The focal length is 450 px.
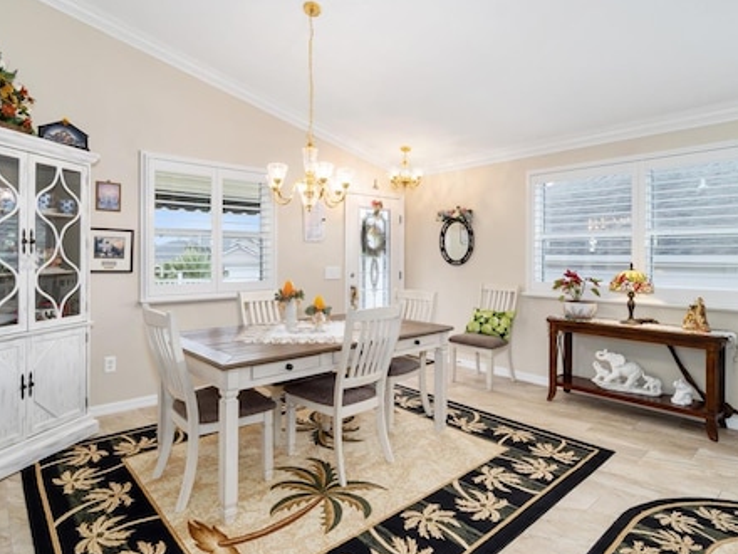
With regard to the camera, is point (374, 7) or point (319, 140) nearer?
point (374, 7)

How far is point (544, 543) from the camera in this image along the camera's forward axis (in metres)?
2.25

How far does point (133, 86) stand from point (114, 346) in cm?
218

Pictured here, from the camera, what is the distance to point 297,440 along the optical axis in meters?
3.29

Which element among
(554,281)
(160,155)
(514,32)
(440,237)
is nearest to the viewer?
(514,32)

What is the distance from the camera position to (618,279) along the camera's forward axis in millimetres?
4092

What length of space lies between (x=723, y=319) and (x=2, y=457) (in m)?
5.20

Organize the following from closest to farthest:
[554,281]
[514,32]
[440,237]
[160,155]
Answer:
1. [514,32]
2. [160,155]
3. [554,281]
4. [440,237]

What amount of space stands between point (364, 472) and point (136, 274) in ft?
8.04

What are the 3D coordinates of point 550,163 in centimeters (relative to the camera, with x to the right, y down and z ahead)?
(182, -116, 475)

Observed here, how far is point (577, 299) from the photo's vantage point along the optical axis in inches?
173

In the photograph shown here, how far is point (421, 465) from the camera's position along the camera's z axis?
9.68ft

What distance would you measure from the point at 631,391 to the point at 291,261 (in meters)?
3.33

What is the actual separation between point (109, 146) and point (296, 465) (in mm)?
2850

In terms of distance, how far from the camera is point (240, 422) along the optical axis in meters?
2.41

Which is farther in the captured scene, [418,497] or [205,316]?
[205,316]

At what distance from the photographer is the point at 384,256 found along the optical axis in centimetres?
591

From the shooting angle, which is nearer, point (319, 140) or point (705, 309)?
point (705, 309)

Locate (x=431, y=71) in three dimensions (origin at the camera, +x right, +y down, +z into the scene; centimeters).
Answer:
(49, -165, 364)

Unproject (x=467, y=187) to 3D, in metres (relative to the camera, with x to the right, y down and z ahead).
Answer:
(1.13, -1.07, 5.43)

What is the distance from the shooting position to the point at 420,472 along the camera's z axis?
2860 millimetres

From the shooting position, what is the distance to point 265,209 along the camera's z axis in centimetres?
458

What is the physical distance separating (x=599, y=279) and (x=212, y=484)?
150 inches
